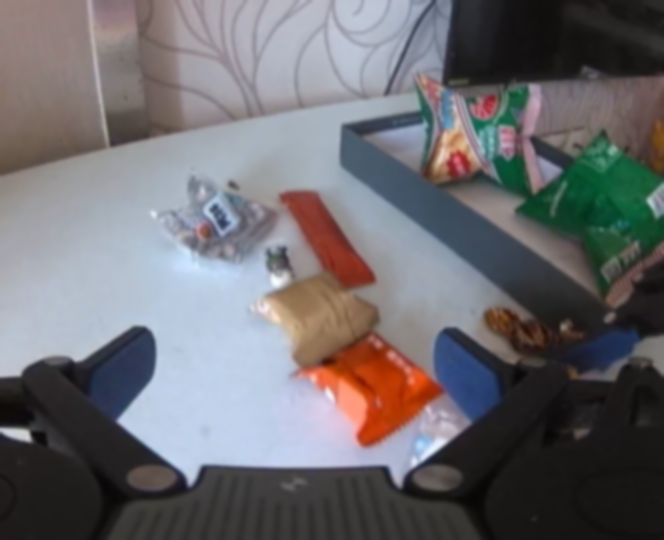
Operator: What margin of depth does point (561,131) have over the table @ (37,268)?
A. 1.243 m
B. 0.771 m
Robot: B.
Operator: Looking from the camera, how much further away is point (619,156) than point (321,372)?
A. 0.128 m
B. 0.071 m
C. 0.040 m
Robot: B.
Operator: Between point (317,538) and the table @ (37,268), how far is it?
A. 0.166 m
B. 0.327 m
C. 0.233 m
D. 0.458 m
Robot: B.
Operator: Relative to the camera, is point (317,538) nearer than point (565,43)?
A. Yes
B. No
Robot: A.
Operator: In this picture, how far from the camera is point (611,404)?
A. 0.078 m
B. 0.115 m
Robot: A.
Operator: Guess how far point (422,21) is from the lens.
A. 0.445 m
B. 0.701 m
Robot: B.
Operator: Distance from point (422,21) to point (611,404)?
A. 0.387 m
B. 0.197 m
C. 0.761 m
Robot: C.
